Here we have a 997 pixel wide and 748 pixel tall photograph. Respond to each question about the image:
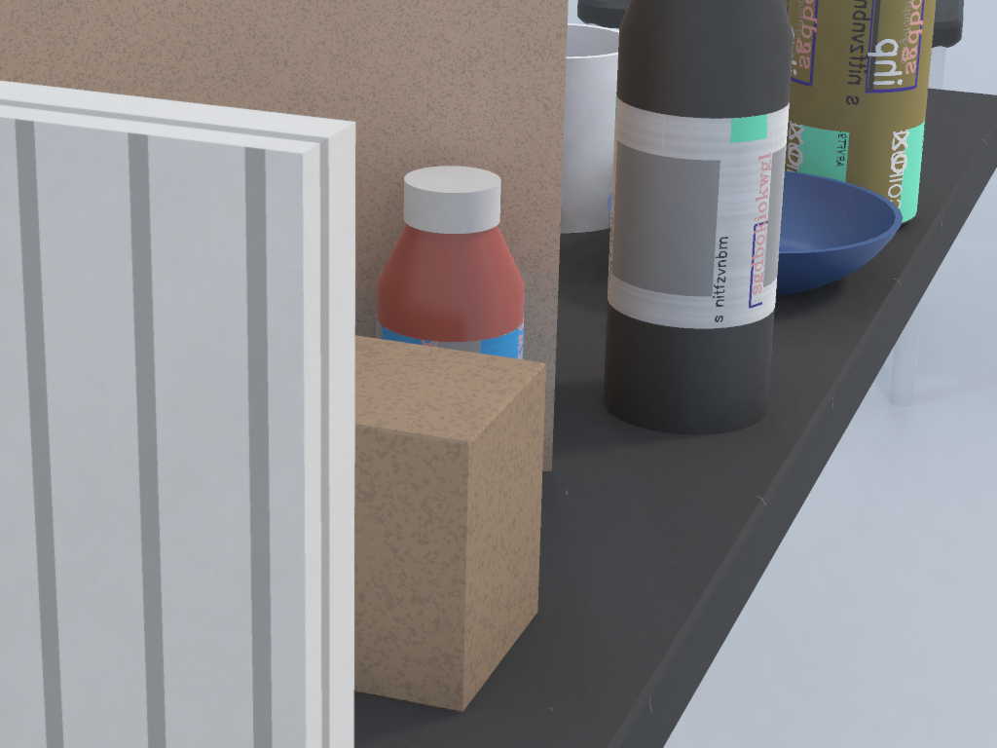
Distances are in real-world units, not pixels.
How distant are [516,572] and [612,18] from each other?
2060mm

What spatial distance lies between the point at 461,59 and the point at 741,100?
105 millimetres

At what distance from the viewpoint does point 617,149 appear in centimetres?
81.3

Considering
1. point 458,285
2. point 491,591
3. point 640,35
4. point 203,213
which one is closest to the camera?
point 203,213

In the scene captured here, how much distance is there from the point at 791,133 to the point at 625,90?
0.867ft

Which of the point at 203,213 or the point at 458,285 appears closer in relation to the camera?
the point at 203,213

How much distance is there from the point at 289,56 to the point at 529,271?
10.6 centimetres

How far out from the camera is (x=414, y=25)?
0.73 m

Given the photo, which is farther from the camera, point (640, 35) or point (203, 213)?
point (640, 35)

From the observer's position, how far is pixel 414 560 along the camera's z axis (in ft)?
2.05

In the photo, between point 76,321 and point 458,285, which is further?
point 458,285

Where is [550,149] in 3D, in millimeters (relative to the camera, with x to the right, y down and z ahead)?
(17, -72, 753)

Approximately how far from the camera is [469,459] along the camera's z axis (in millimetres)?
610

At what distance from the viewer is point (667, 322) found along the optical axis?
814 millimetres

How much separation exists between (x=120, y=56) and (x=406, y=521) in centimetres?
19.5

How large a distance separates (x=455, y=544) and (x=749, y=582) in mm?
176

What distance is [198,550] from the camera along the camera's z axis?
0.37 metres

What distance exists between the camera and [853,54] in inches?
40.19

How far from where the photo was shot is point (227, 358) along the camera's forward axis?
1.171 feet

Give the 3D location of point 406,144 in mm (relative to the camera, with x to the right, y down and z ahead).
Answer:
(-29, -73, 746)

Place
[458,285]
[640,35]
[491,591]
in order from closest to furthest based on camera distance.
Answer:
[491,591] → [458,285] → [640,35]

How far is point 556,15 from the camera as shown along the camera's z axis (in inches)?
29.05

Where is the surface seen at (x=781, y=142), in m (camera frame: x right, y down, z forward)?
(0.097, -0.080, 0.806)
